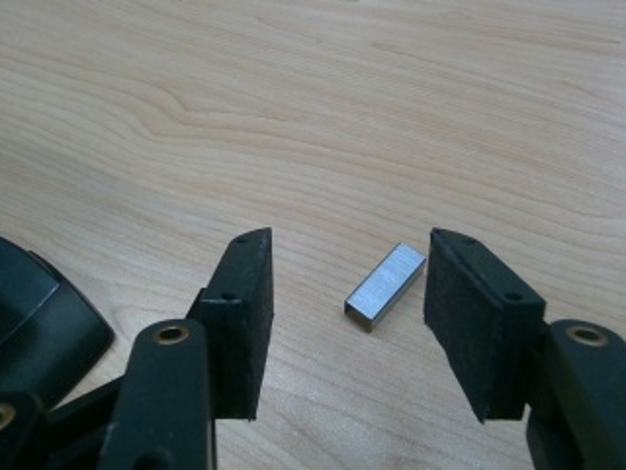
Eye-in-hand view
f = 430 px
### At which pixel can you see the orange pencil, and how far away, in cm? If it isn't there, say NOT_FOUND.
NOT_FOUND

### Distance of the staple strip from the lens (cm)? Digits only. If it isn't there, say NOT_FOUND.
15.7

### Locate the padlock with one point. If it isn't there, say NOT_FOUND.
NOT_FOUND

